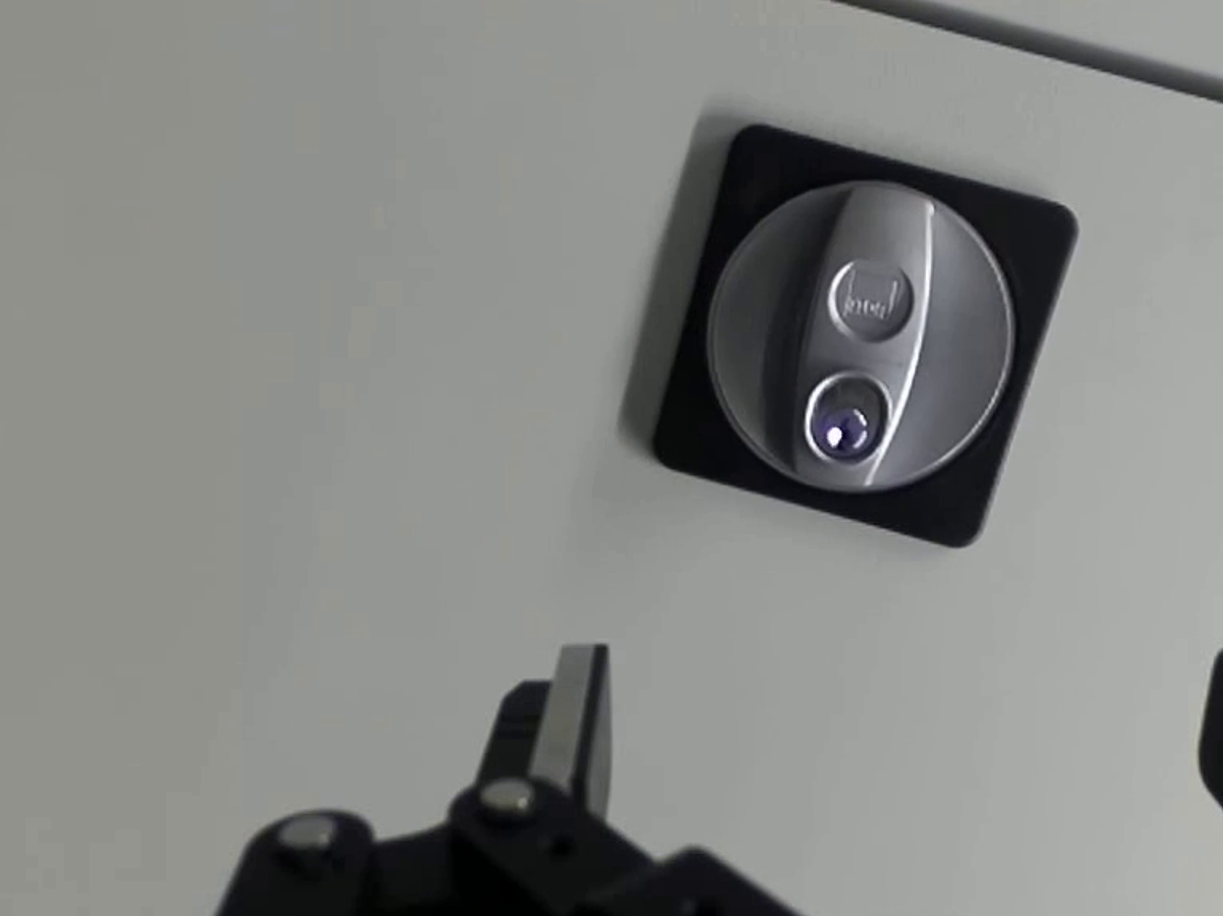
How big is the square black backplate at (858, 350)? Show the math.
True span ~ 8.6 cm
Opposite edges: (816, 508), (910, 164)
Span in the image = sqrt((910 - 816)**2 + (508 - 164)**2) = 357 px
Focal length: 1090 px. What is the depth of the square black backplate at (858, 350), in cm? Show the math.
Depth = focal length * true span / span in the image = 1090 * 8.6 / 357 = 26.3 cm
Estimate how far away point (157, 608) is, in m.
0.297
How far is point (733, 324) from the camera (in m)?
0.271
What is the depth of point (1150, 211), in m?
0.267
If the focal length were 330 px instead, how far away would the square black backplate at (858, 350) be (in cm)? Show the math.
Depth = focal length * true span / span in the image = 330 * 8.6 / 357 = 7.9 cm
